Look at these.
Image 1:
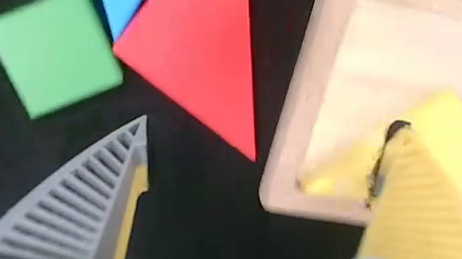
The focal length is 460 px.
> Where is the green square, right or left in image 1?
Left.
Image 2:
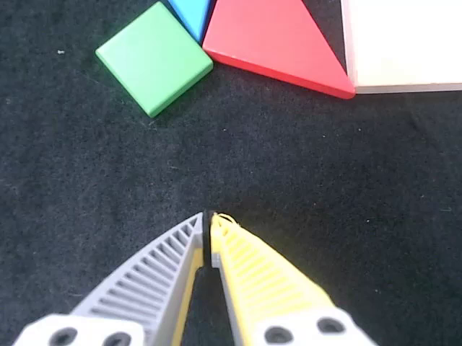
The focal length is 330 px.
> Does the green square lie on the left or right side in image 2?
Left.
